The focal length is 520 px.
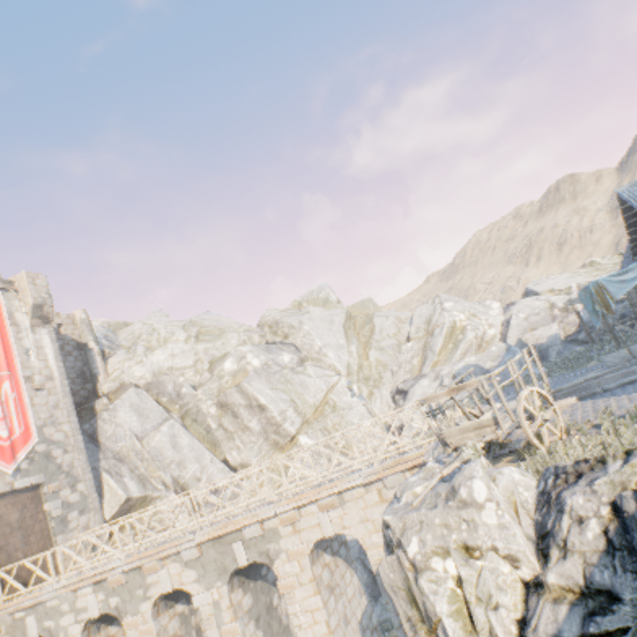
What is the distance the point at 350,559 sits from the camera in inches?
782

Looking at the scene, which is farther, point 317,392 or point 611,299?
point 317,392

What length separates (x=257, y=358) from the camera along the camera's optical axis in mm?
37736

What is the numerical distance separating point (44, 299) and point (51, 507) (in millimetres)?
10626

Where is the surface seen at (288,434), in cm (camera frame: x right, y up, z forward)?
(-192, -731, 3396)

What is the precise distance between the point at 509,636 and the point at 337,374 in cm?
3079

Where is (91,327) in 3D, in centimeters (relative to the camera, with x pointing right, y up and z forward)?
(-1531, -47, 3523)

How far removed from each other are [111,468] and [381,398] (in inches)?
678

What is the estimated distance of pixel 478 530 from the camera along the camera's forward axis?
22.2 ft

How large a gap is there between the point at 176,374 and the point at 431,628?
32055 mm

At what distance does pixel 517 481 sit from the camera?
7395mm

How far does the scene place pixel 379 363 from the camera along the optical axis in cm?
3848

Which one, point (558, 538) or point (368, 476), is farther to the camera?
point (368, 476)

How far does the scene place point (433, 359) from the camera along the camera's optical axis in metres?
35.1

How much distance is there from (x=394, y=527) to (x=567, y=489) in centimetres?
263

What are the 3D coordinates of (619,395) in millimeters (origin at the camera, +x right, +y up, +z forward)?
(7042, -1749, 12311)

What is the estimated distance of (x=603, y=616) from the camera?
523cm

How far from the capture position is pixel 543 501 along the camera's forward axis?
272 inches

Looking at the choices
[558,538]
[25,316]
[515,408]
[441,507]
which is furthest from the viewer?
[25,316]

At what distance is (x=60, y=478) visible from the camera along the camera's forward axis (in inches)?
990

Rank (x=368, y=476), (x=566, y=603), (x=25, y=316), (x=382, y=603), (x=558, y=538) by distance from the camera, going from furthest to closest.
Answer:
(x=25, y=316) > (x=382, y=603) > (x=368, y=476) > (x=558, y=538) > (x=566, y=603)

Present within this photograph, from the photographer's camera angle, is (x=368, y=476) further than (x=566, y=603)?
Yes

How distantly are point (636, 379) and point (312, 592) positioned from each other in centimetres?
1116
